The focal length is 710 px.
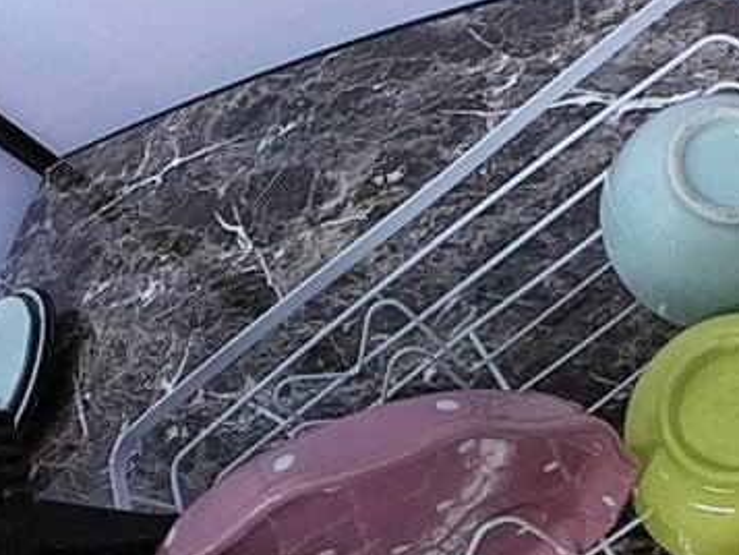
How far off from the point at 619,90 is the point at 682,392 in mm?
256

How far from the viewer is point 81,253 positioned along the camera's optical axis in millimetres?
757

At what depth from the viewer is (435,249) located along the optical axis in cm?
45.9

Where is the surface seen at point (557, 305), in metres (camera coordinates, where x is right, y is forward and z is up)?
(0.105, 0.386, -0.015)

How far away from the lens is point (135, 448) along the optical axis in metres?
0.540

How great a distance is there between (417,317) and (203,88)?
481mm

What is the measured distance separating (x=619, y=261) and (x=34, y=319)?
580 millimetres

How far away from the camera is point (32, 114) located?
0.906 metres

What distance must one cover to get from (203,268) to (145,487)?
0.191 m

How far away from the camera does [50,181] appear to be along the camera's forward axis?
933mm

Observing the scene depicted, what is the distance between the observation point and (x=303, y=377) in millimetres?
470

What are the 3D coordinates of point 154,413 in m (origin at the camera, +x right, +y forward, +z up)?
(-0.171, 0.537, -0.105)

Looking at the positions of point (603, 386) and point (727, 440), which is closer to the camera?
point (727, 440)

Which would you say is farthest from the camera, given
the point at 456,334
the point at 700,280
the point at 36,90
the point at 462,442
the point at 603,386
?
the point at 36,90

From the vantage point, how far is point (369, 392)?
1.425 ft

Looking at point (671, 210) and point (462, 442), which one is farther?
point (671, 210)

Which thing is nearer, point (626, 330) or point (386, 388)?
point (626, 330)

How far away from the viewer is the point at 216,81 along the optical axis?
0.774m

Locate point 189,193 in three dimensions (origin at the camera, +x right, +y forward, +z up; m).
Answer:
(-0.176, 0.675, 0.082)

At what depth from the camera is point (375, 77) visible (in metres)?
0.595

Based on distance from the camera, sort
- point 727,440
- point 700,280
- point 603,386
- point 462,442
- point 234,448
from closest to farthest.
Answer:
point 462,442
point 727,440
point 700,280
point 603,386
point 234,448

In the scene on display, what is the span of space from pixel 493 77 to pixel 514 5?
0.082 m

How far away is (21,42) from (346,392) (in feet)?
2.100
